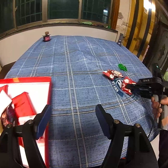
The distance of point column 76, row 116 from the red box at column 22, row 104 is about 0.147 meters.
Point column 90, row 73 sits 0.323 meters from the camera.
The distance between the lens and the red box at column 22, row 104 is 0.154 meters.
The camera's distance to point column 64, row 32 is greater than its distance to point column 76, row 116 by 0.950 meters.
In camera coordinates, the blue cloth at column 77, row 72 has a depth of 0.317 meters.
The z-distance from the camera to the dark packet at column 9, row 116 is 0.113 meters.
